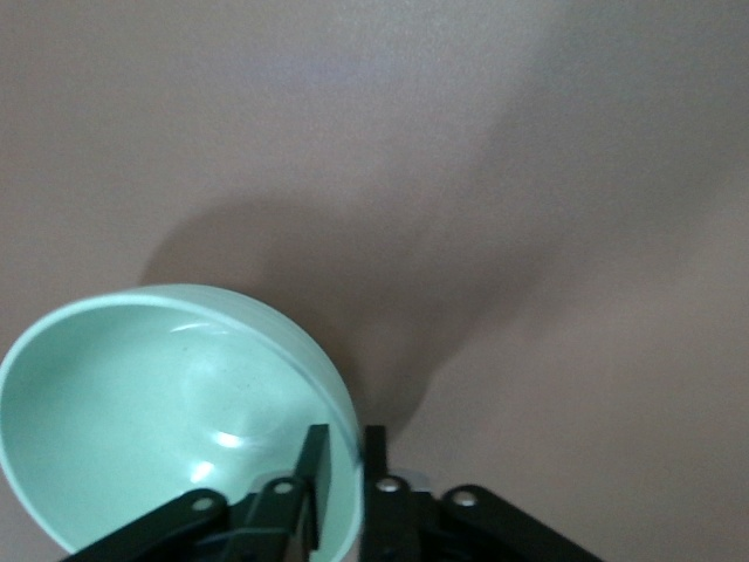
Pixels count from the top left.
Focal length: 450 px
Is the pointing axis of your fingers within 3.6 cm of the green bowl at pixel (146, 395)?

No.

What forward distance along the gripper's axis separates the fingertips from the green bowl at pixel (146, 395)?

Approximately 21 mm.

